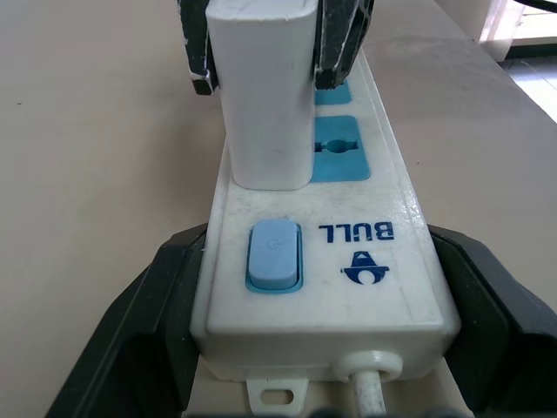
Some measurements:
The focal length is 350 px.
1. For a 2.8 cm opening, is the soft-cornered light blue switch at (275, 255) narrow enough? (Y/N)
Y
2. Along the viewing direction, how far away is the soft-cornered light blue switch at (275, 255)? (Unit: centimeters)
7.9 cm
